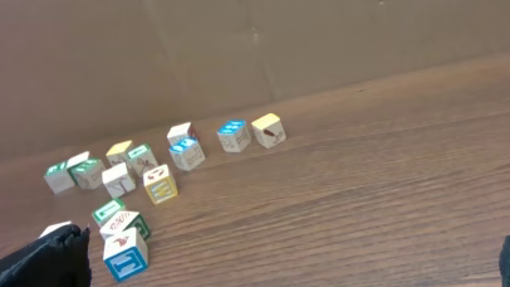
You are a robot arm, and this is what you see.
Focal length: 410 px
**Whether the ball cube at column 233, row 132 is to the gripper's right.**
No

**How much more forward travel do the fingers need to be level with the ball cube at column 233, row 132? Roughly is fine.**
About 389 mm along the axis.

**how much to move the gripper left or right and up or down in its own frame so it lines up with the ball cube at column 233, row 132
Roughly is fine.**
The gripper should go 98 mm left and 187 mm down.

